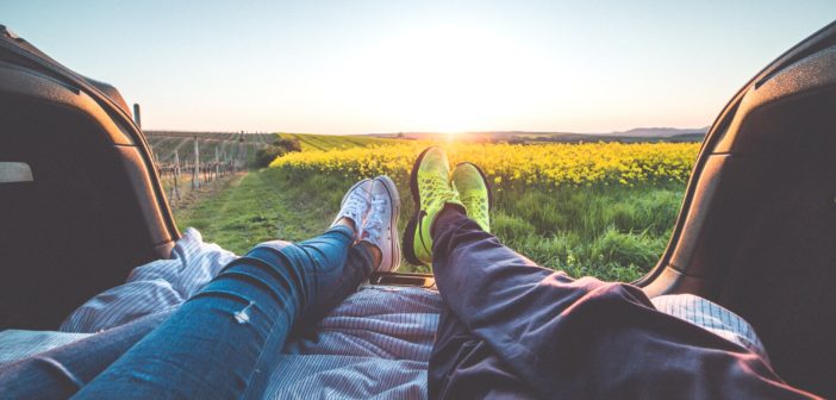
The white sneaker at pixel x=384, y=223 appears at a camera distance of 36 inches.
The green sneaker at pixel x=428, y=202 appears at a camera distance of 38 inches.
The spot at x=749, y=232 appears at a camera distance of 23 inches.
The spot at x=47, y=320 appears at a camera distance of 25 inches.
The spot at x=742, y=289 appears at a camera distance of 23 inches.
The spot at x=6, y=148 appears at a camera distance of 24 inches.
